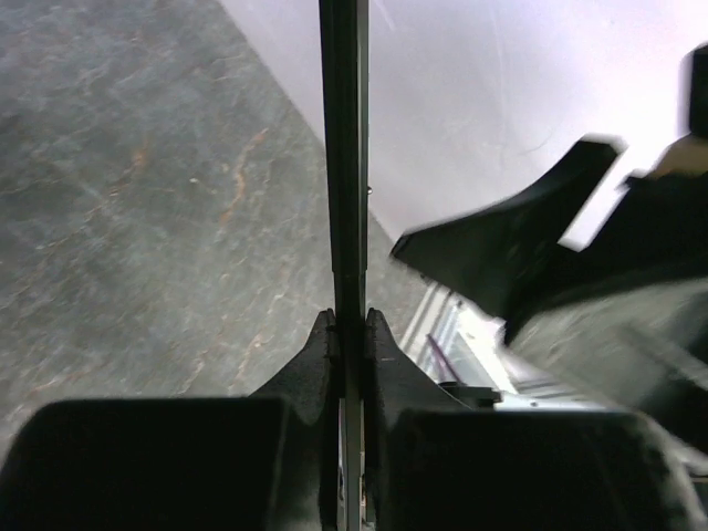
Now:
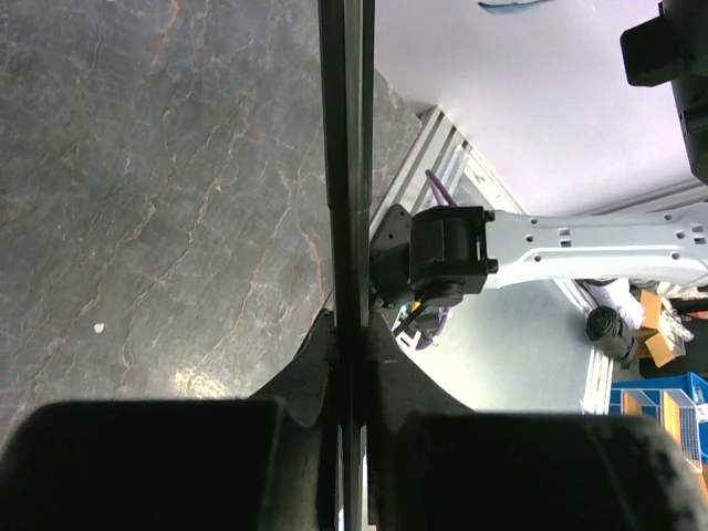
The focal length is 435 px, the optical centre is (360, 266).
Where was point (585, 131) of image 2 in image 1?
hidden
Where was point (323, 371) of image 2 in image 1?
on the gripper
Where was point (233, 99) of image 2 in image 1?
[277, 264]
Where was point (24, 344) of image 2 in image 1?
hidden
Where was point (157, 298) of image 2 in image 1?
hidden
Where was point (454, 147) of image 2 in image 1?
[449, 310]
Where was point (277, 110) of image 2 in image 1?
[310, 274]
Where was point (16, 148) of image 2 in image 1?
[101, 307]
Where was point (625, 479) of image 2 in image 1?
on the gripper
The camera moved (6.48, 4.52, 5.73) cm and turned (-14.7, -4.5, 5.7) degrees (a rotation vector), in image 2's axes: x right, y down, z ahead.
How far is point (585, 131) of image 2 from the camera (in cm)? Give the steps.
Match in image 1: hidden, so can't triangulate
Estimated depth ≈ 60.0 cm
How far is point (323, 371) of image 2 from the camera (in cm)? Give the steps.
Match in image 1: it moves with the camera, so can't triangulate
Estimated depth ≈ 9.3 cm
